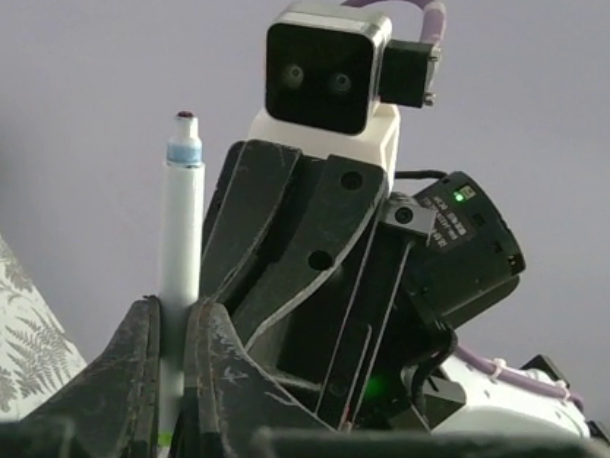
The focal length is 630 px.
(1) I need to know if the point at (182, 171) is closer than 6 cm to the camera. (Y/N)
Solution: N.
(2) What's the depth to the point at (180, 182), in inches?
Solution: ~5.1 in.
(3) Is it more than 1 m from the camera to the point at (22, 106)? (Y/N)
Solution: N.
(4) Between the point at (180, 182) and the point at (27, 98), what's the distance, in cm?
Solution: ~76.0 cm.
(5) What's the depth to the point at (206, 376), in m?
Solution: ~0.093 m.
